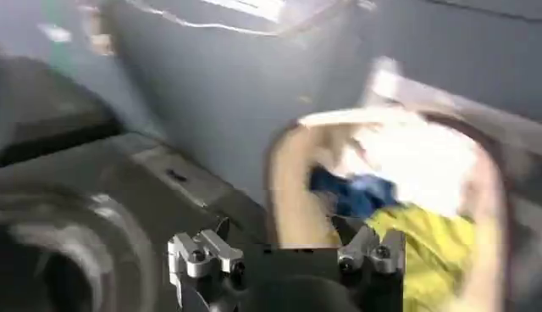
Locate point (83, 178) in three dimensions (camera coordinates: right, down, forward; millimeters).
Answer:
(-417, 42, 614)

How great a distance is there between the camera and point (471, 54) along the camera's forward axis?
411mm

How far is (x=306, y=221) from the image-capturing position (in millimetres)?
501

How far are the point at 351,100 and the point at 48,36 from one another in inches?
43.27

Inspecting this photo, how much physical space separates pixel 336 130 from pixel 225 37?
1.105 feet

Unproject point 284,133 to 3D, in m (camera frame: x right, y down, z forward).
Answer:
(0.017, -0.035, 0.372)

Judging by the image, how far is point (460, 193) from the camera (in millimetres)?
400

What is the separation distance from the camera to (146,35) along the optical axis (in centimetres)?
74.3

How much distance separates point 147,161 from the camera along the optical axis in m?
0.72

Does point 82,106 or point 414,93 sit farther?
point 82,106

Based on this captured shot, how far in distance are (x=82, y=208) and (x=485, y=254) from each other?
2.303 ft

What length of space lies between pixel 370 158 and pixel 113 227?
49.2 centimetres

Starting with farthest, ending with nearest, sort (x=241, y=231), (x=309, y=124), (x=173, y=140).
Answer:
(x=173, y=140), (x=241, y=231), (x=309, y=124)

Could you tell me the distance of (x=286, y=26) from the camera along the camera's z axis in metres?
0.54

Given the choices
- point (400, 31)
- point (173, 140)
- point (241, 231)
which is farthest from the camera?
point (173, 140)

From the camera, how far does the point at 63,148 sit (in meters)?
0.78

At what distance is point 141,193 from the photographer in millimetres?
618

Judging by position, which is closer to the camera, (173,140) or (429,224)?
(429,224)

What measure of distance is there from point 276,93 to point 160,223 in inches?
14.20

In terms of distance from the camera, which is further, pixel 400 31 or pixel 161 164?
pixel 161 164

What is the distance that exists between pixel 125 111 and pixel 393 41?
0.80m

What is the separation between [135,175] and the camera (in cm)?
66.1

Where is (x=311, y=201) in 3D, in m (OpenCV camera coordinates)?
(0.071, 0.075, 0.507)
